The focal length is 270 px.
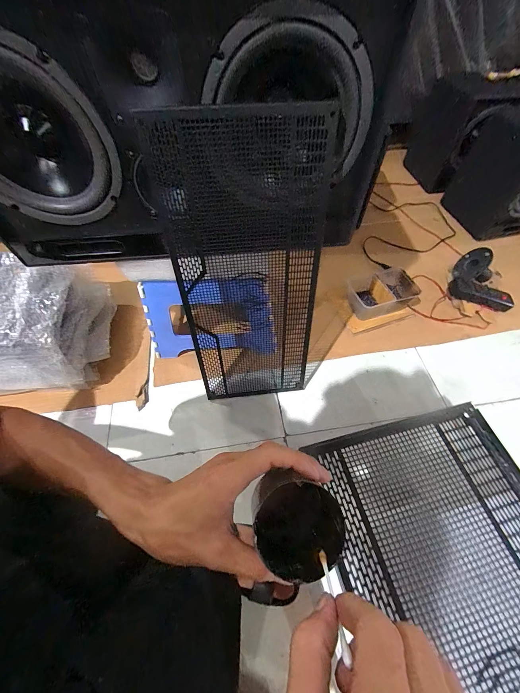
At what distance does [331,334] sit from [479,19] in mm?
1229

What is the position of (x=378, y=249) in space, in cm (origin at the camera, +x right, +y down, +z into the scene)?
(40.8, -33.2, 93.7)

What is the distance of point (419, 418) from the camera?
1.159 ft

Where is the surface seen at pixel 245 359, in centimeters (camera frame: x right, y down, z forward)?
(-3.2, 2.8, 60.4)

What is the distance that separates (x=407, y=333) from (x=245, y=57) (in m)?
0.692

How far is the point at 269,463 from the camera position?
208 mm

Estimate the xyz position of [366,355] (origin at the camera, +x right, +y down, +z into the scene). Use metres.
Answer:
(0.287, 0.024, 0.735)

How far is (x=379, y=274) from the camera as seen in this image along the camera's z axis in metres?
0.791

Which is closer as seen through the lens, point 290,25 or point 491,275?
point 290,25

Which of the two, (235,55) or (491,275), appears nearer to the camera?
(235,55)

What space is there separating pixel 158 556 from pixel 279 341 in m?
0.417

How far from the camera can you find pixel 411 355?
73.9cm

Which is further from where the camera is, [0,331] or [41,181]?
[0,331]

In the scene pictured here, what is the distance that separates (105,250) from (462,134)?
121.0cm

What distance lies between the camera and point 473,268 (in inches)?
30.67

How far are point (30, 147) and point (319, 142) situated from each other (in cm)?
38.3

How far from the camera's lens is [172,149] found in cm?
34.5

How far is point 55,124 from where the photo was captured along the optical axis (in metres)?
0.340

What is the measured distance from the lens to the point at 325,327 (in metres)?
0.776

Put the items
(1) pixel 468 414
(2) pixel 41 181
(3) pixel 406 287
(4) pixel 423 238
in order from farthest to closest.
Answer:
1. (4) pixel 423 238
2. (3) pixel 406 287
3. (2) pixel 41 181
4. (1) pixel 468 414

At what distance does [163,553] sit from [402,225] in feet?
3.762

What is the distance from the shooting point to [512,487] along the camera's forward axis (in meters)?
0.313

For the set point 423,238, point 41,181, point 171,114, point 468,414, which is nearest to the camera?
point 171,114
